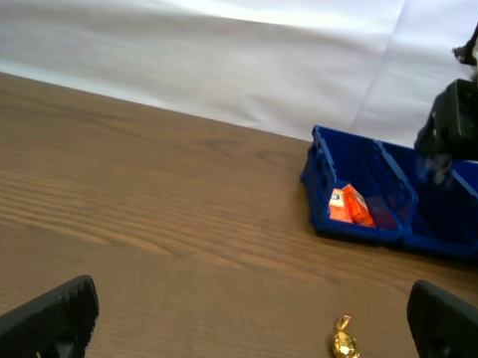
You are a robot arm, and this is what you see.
* **L/R of the gold candy w.r.t. gripper:** Right.
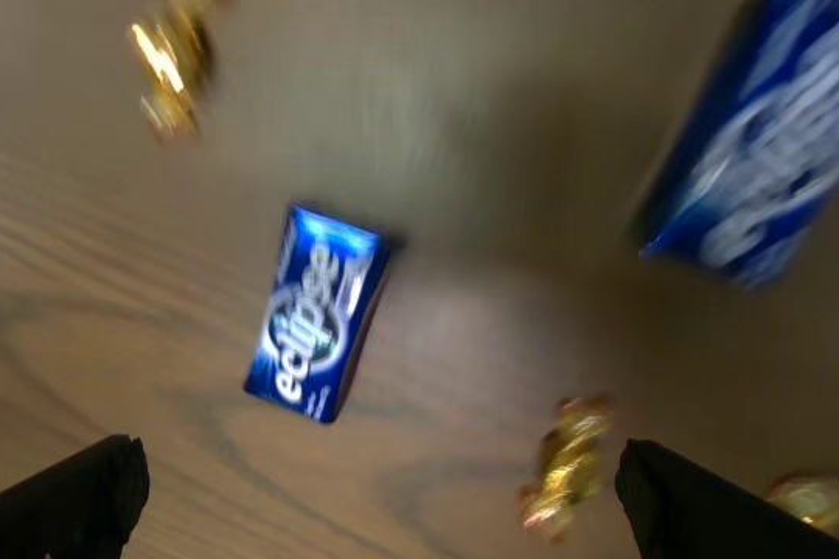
* **L/R of the blue mint packet @ (333, 255) w.r.t. gripper:** Left.
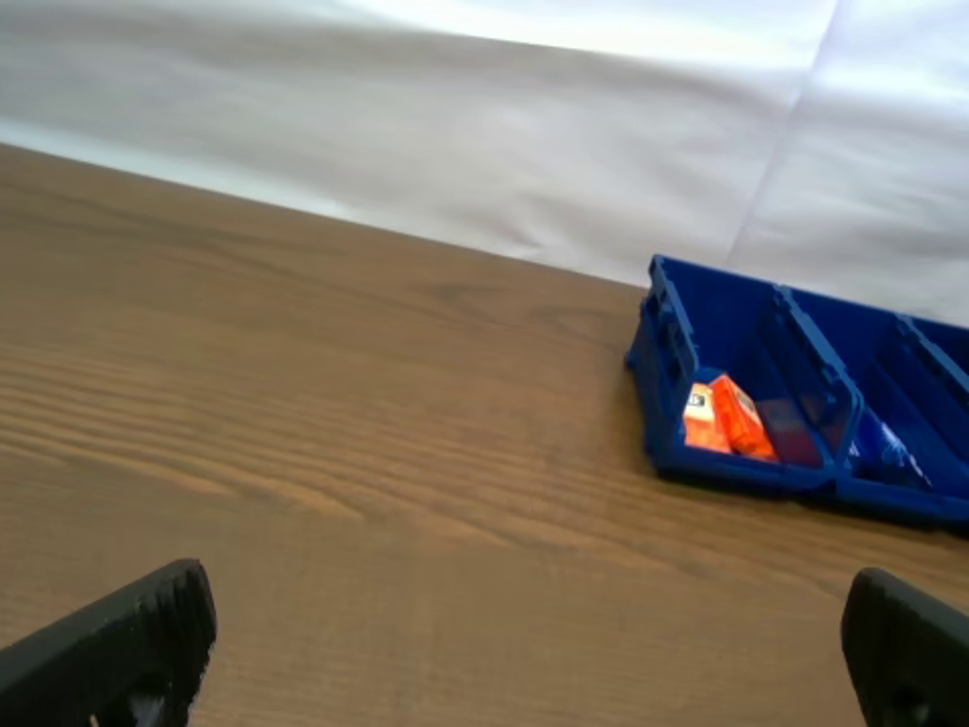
* **L/R of the blue three-compartment tray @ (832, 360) w.r.t. gripper:** Right.
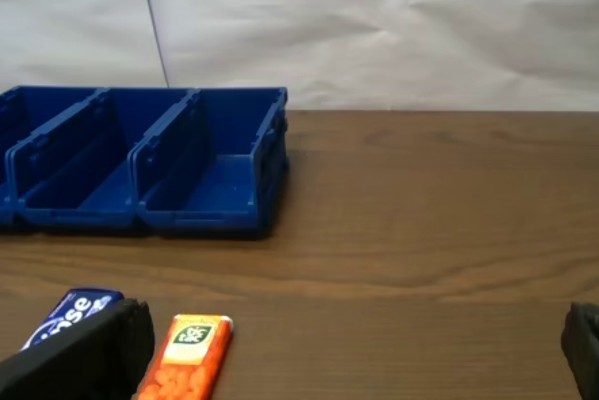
* **L/R of the blue three-compartment tray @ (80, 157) w.r.t. gripper:** Left.
